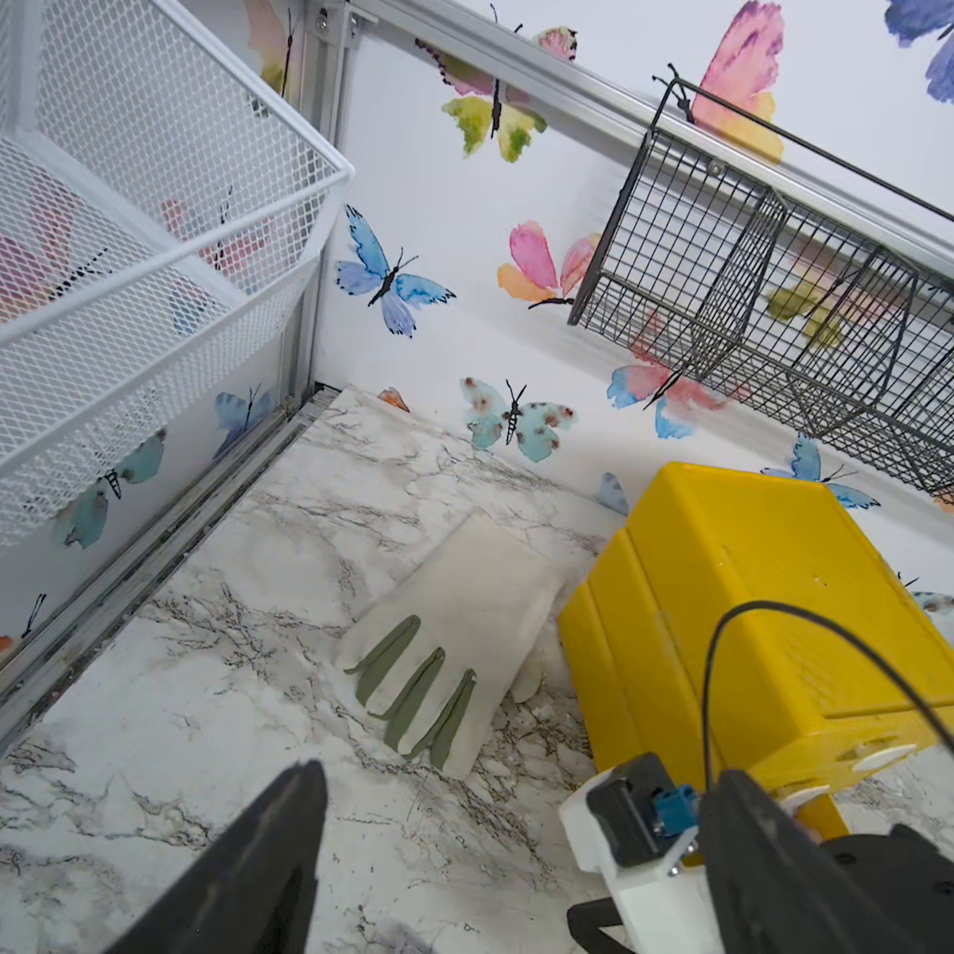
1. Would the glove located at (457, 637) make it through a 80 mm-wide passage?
no
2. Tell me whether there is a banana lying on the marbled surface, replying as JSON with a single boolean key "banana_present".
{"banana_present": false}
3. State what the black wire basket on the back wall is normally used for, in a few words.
Holding and organizing small items
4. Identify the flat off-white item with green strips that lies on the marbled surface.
It is a work glove.
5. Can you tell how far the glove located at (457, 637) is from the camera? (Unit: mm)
499 mm
